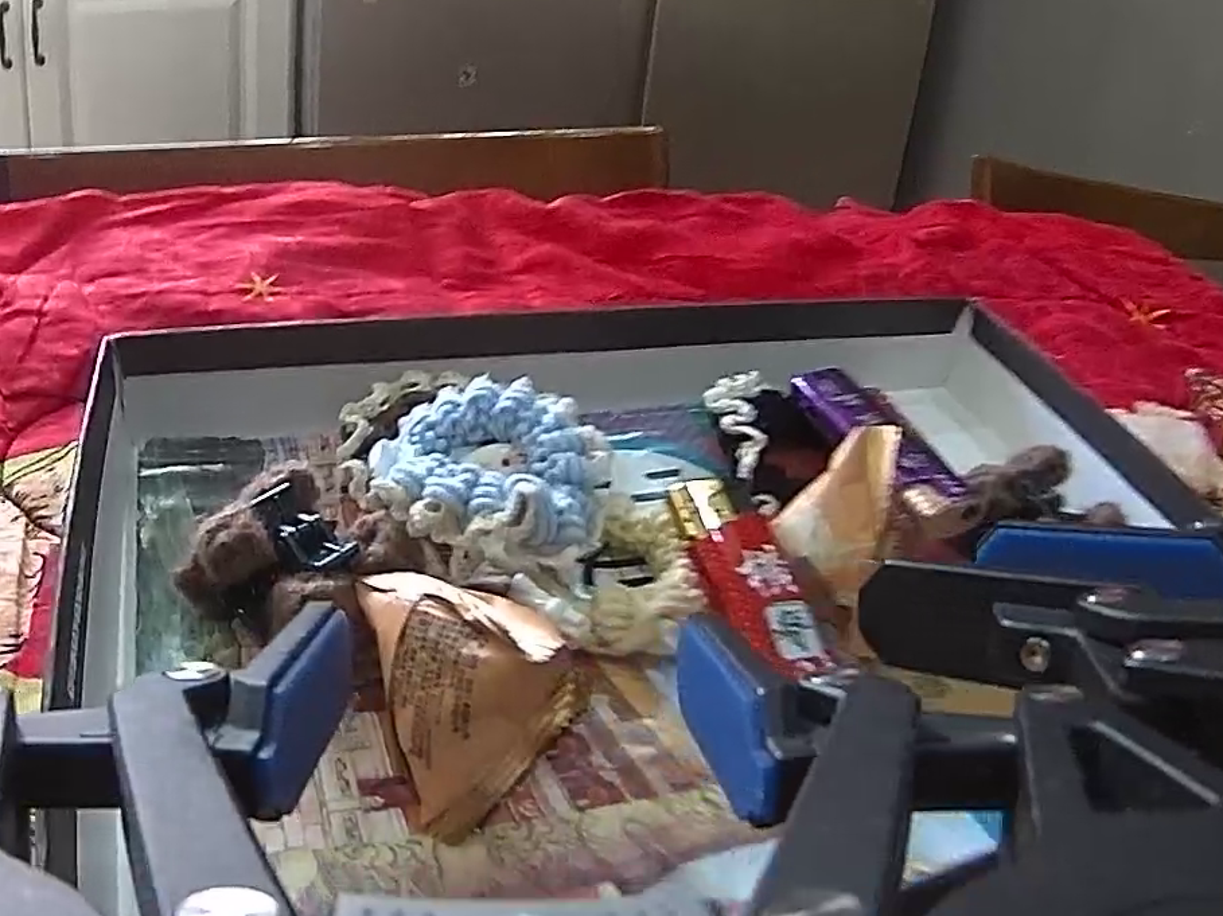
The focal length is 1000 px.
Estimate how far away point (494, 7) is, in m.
1.251
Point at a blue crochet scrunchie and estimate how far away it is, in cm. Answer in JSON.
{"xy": [494, 474], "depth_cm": 23.7}
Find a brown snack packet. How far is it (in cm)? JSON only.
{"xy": [479, 674], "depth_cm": 19.2}
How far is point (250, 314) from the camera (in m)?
0.377
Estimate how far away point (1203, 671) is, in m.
0.097
